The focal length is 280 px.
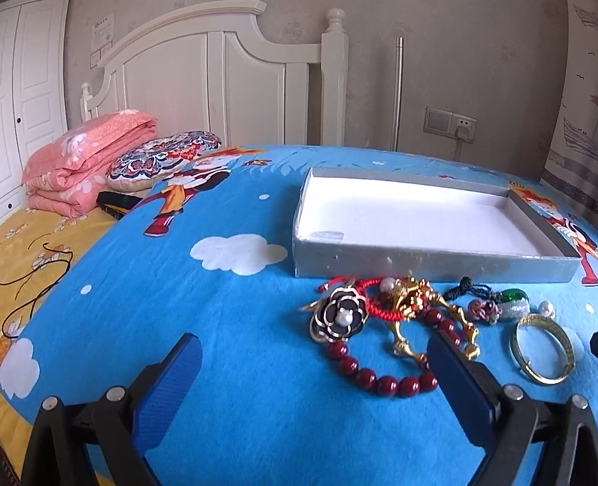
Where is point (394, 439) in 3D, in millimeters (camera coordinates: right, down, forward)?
(44, 93, 101)

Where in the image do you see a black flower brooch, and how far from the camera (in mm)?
[339,319], 139 mm

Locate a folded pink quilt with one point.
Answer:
(84, 166)

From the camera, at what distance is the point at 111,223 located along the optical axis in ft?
2.233

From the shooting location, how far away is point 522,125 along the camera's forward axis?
618mm

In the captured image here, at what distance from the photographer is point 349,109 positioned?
2.708 ft

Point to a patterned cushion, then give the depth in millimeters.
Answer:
(164, 159), 624 millimeters

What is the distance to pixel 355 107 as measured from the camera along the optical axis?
0.817m

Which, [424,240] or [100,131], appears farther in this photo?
[100,131]

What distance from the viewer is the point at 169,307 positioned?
180mm

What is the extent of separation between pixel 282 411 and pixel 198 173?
38.2 cm

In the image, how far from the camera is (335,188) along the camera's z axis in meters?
0.322

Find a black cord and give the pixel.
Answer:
(49, 287)

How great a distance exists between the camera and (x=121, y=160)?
0.640 meters

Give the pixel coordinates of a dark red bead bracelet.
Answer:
(383, 378)

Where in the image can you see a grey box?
(432, 262)

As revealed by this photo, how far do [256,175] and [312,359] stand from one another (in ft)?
1.016

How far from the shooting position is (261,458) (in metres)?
0.097

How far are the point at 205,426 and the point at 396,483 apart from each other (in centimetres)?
9.6

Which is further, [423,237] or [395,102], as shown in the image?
[395,102]

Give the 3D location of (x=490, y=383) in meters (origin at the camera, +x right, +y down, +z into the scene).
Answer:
(0.059, 0.043, 0.062)

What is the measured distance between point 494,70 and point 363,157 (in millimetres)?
631

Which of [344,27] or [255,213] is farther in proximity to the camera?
[344,27]
